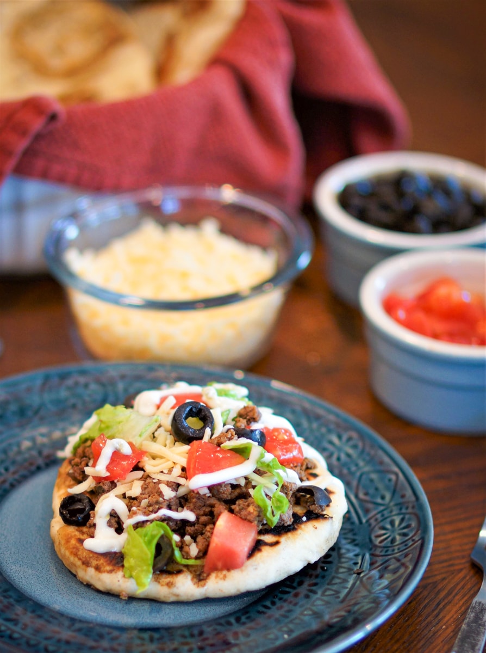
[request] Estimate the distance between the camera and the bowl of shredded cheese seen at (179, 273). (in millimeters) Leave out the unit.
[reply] 536
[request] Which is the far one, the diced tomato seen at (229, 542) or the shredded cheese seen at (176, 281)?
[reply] shredded cheese
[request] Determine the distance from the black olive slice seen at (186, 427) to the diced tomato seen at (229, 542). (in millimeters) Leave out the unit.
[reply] 47
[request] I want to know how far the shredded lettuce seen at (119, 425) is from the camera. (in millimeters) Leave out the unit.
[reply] 406
